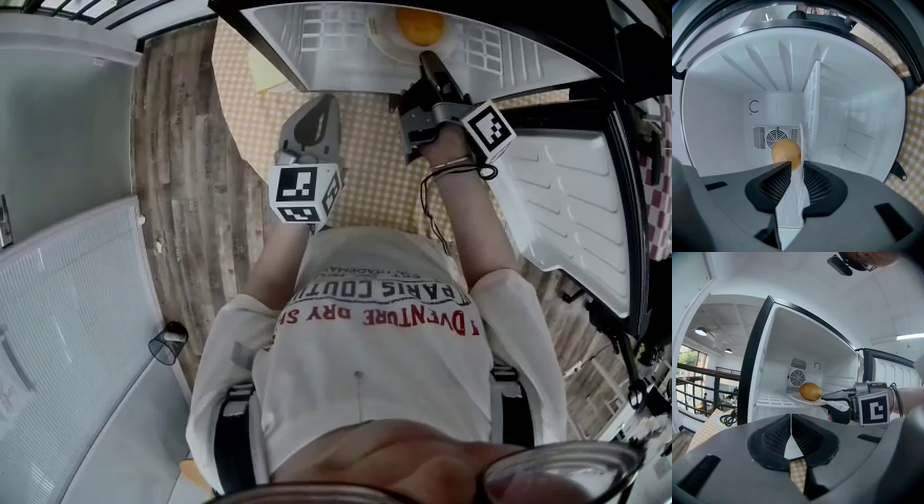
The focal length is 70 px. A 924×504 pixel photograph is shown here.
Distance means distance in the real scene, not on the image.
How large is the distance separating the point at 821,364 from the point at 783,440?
452 millimetres

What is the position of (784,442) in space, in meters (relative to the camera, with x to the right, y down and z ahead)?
(-0.017, 0.090, 0.083)

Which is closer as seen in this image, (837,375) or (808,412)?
(837,375)

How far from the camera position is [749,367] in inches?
4.58

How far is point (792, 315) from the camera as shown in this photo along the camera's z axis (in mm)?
157

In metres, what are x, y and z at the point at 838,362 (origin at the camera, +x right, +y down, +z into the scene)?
(0.218, -0.082, 0.374)

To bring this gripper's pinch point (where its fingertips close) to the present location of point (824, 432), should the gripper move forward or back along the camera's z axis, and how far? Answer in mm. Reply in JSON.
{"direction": "back", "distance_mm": 50}

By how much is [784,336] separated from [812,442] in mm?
303

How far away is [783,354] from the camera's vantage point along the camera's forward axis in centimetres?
35.5

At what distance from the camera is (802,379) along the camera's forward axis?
40.8 cm

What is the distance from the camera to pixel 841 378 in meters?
0.353

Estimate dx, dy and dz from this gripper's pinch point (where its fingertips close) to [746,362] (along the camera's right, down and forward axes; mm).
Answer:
(-88, -80, 3)

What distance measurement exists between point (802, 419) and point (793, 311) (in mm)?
228

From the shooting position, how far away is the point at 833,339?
235 millimetres

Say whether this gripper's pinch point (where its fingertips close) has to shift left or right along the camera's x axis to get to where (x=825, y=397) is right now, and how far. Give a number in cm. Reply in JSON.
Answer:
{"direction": "right", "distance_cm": 8.6}

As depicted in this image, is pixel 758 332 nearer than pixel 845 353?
Yes

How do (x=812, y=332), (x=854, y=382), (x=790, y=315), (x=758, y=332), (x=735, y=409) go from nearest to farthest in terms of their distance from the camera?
(x=758, y=332), (x=790, y=315), (x=812, y=332), (x=854, y=382), (x=735, y=409)

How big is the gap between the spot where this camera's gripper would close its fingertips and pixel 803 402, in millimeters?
107

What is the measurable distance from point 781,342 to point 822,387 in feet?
1.124

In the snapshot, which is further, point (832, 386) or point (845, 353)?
point (832, 386)

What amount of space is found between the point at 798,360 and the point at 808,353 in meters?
0.067

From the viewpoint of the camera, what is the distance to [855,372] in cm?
29.2

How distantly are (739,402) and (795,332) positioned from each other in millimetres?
253

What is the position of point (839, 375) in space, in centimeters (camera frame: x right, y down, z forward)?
(21.3, -1.4, 36.5)

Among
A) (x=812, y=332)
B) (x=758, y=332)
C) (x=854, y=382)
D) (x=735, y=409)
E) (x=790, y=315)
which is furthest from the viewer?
(x=735, y=409)

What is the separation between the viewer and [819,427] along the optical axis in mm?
71

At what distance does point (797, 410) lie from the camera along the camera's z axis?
0.393 metres
